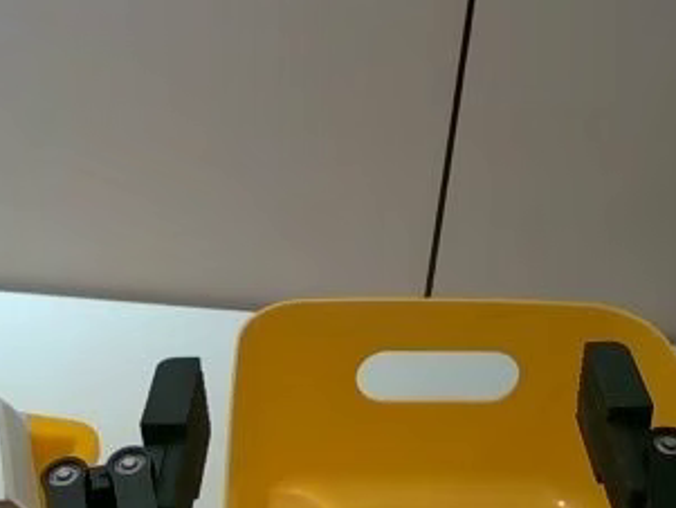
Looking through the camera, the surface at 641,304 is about 23.4 in away.
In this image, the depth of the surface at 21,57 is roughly 20.1 in.
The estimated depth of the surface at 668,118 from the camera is 20.3 in.
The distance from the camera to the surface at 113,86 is 20.4 in.
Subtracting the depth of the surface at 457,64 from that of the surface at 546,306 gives -3.1 in.
